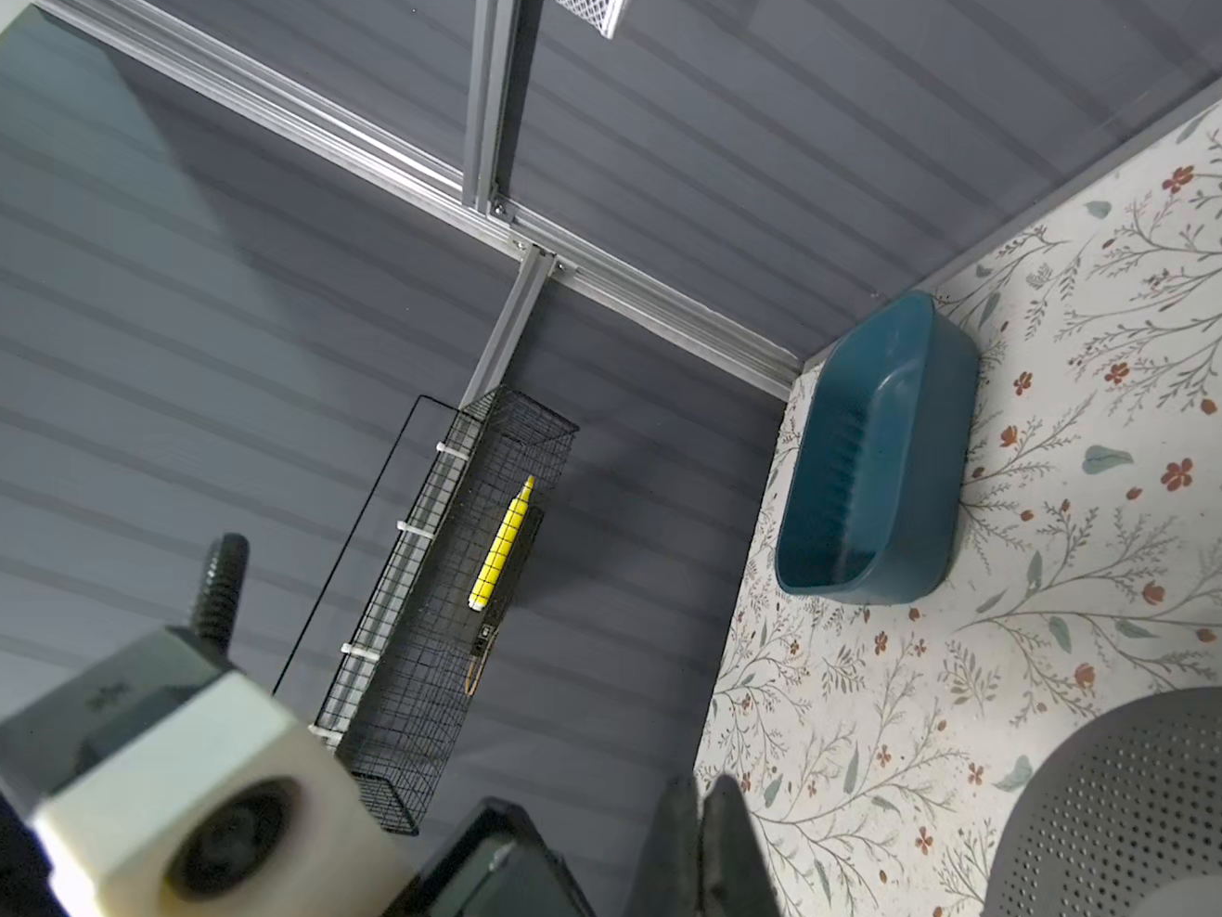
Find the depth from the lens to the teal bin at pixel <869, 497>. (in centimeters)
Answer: Its depth is about 57.3cm.
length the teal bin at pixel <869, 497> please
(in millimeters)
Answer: I make the teal bin at pixel <869, 497> about 250mm.
